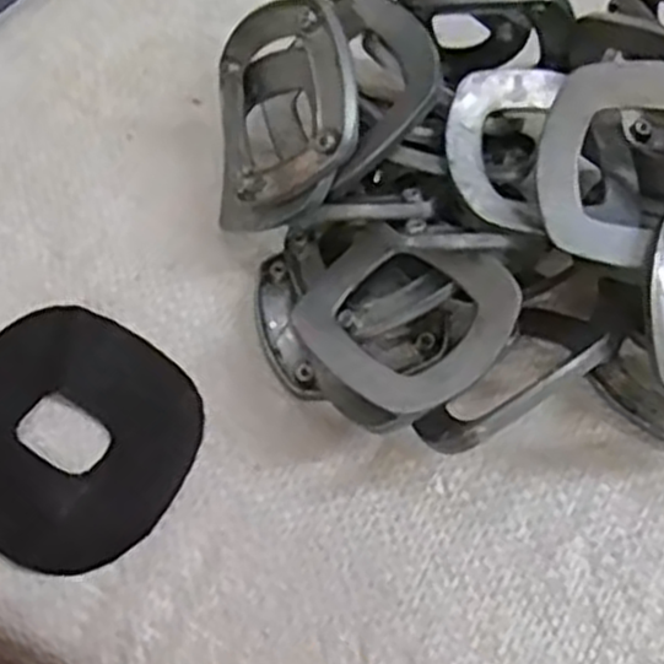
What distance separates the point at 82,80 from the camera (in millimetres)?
349

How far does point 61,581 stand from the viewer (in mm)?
280

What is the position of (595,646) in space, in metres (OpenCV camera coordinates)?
(0.077, 0.091, 0.272)

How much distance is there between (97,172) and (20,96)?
4.5cm

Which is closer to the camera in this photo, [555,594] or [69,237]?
[555,594]

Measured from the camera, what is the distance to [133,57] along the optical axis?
0.353 metres

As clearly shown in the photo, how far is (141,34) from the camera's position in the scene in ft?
1.162

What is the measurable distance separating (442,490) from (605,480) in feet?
0.167

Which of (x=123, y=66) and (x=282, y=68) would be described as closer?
(x=282, y=68)

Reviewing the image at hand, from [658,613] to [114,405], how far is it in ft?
0.582

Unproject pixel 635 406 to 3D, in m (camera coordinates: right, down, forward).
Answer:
(0.096, 0.024, 0.296)

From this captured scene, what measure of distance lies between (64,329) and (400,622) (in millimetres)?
143

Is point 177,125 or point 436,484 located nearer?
point 436,484

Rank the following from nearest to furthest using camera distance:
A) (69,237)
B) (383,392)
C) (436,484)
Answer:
(383,392) → (436,484) → (69,237)

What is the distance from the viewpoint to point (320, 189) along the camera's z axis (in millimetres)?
282

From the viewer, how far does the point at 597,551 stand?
28.2 centimetres

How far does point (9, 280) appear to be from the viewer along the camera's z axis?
31.6 cm

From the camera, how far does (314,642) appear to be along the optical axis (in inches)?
10.75

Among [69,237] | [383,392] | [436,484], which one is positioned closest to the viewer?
[383,392]

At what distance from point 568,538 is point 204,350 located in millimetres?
129

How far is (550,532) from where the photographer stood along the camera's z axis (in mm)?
284

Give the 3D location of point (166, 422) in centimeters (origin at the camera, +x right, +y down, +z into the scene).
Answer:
(-5.3, 2.9, 29.6)

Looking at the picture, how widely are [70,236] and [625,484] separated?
0.203 metres
